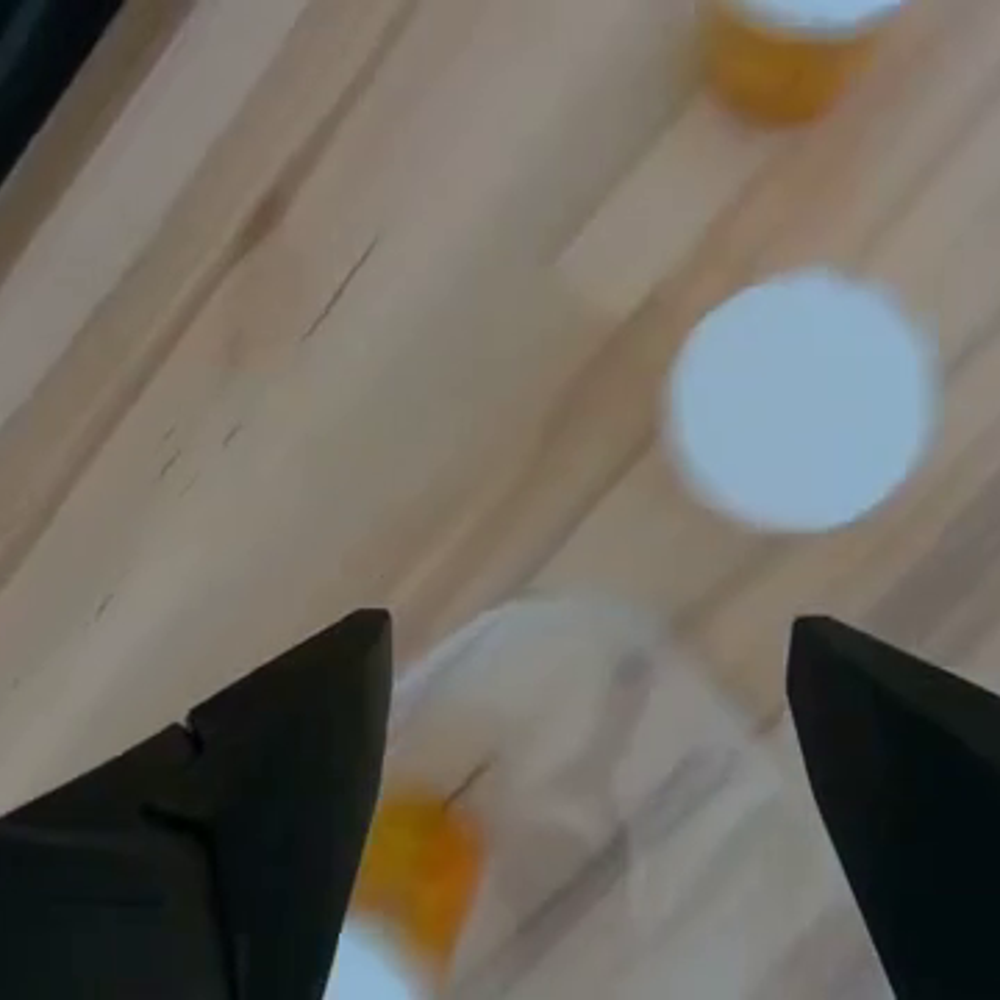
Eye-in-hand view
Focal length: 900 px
Query: Is the white cap at column 804, row 376 less than 0.023 m wide from edge to edge?
(A) Yes (B) No
Result: B
Query: Is the translucent orange bottle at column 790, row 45 located up or down from the white cap at column 804, row 376, as seen in the picture?
(A) down (B) up
Result: B
